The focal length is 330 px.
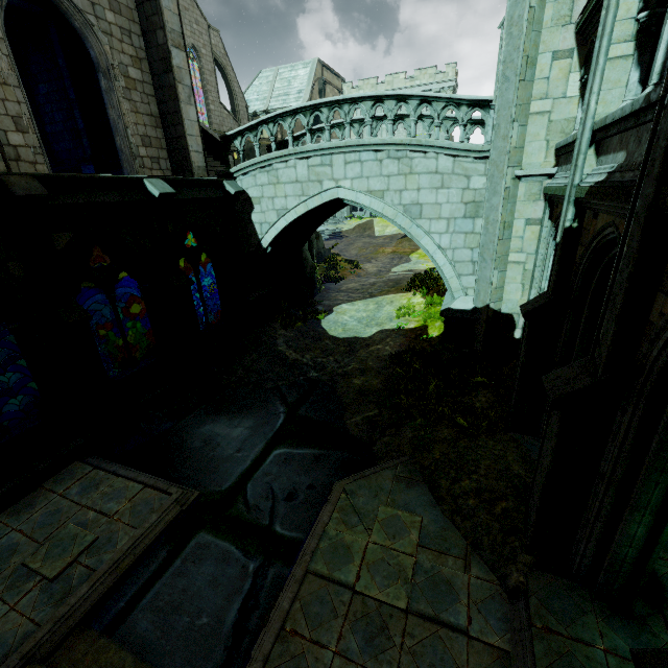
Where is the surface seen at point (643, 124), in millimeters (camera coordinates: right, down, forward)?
(3721, -2516, 4016)

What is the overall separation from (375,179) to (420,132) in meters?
39.1

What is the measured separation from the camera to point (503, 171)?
336 inches

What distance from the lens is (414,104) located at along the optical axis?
9.48m

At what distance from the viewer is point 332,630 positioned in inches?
180

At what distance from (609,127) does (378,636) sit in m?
7.90

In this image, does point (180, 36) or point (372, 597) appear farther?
point (180, 36)

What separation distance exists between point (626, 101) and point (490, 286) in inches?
198

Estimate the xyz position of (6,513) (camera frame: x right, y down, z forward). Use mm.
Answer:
(-6540, 3578, 6676)

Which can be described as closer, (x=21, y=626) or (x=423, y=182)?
(x=21, y=626)

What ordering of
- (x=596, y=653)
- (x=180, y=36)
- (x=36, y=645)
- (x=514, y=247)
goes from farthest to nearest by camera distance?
(x=180, y=36) → (x=514, y=247) → (x=36, y=645) → (x=596, y=653)

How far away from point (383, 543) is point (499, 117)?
32.6ft

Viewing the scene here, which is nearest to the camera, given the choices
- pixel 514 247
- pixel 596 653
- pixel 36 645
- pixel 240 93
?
pixel 596 653

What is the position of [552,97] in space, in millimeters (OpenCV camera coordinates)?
(5243, -5668, 8008)

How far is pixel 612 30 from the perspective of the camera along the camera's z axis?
4.94 meters

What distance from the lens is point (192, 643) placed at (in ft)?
15.6

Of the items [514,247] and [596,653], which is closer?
[596,653]

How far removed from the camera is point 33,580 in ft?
17.7

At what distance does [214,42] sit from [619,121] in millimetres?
42937

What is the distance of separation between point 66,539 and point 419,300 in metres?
14.0

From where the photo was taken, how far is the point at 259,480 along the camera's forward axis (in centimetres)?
745

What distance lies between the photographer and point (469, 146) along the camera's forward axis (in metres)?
9.06

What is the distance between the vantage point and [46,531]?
6.25 metres
